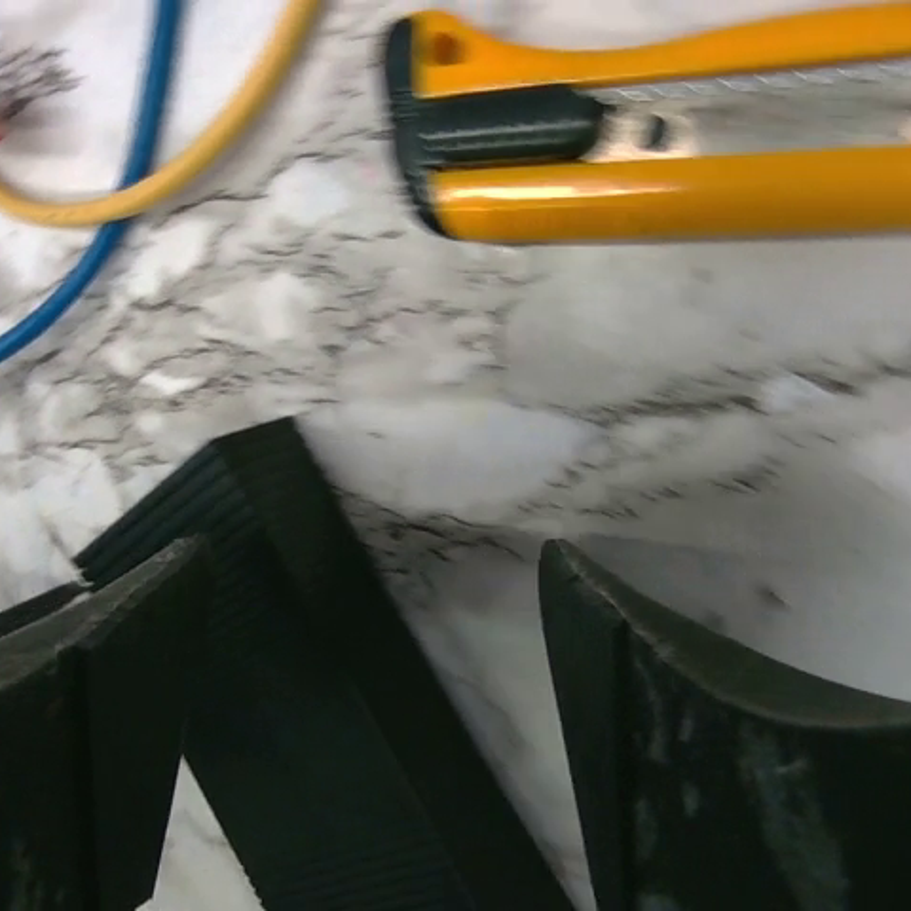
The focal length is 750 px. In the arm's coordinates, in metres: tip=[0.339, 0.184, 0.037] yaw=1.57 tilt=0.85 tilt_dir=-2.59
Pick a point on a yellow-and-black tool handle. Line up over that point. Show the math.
Yellow-and-black tool handle: pixel (496, 118)
Spot straight below the gripper: (428, 532)
Gap right in the picture ≈ 0.026 m
Gap up in the picture ≈ 0.079 m
Picture right, in the arm's axes = (cos(yaw), sin(yaw)) = (cos(1.57), sin(1.57)) = (0.001, 1.000)
Picture up, in the arm's axes = (-sin(yaw), cos(yaw)) = (-1.000, 0.001)
Move = gap right * picture right + gap up * picture up = 0.026 * (0.001, 1.000) + 0.079 * (-1.000, 0.001) = (-0.079, 0.026) m
Goal = tip + move = (0.339, 0.184) + (-0.079, 0.026) = (0.260, 0.210) m
Distance to move = sqrt((-0.079)^2 + 0.026^2) = 0.083 m
Lined up before the move (within 0.02 m)? 0.083 >= 0.02, so no
